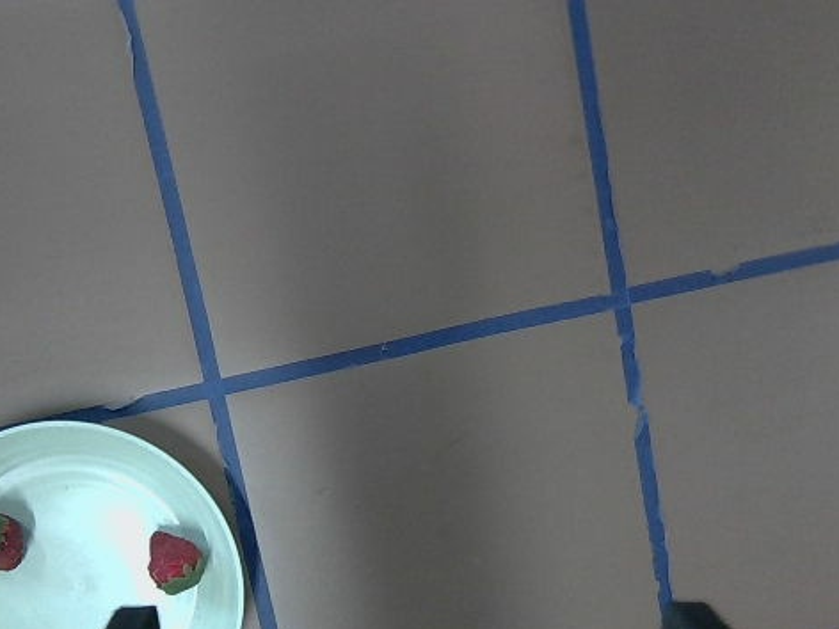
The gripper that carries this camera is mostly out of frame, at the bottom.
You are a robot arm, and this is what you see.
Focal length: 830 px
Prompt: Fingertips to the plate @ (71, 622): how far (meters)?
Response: 0.383

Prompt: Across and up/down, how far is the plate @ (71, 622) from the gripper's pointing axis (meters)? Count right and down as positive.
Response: -0.183, 0.145

